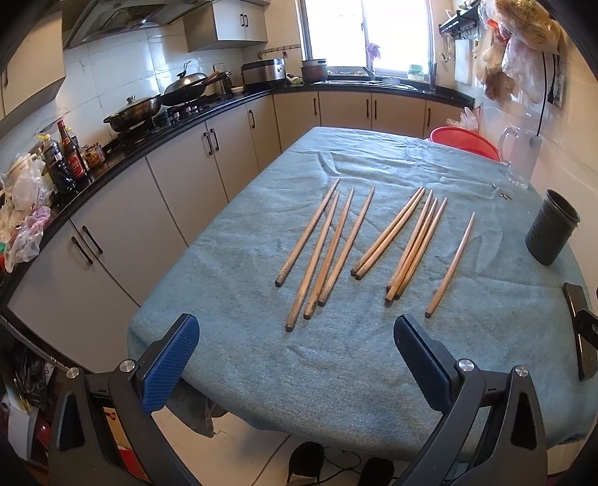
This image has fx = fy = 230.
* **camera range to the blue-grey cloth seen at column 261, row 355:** 19 centimetres
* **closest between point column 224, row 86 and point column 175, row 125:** point column 175, row 125
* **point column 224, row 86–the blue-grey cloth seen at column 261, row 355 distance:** 196 centimetres
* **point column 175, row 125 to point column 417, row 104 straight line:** 142 centimetres
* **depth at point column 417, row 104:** 112 centimetres
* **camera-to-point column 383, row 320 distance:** 20 centimetres
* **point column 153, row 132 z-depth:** 83 centimetres
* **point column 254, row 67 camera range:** 127 centimetres
